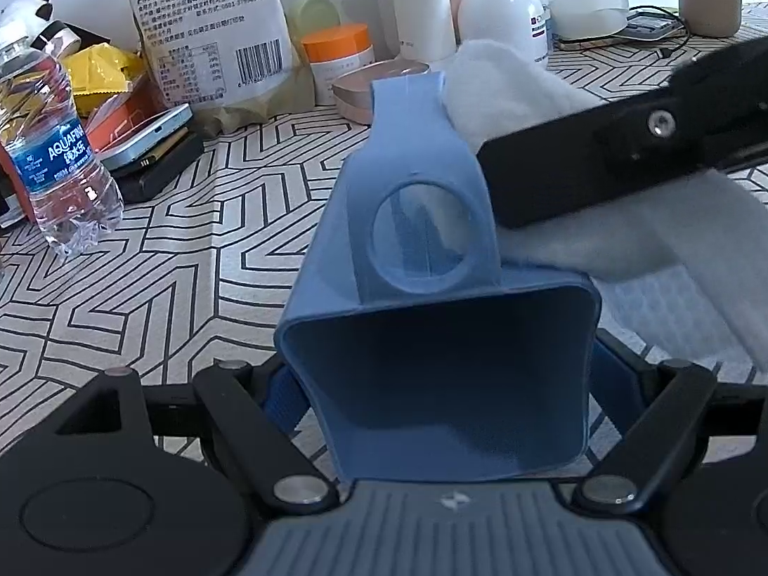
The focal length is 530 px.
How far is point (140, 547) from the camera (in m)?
0.045
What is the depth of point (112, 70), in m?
0.348
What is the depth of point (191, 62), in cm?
38.6
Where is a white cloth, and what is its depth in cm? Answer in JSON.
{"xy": [690, 261], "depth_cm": 9.0}
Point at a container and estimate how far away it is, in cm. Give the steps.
Location: (339, 49)
Endpoints: (311, 71), (374, 56)
Apparent size = √((374 − 311)² + (71 − 56)²) = 65 px
Actual size ≈ 5.6 cm
Depth = focal length × actual size ÷ apparent size = 530 × 5.6 ÷ 65 = 45.7 cm
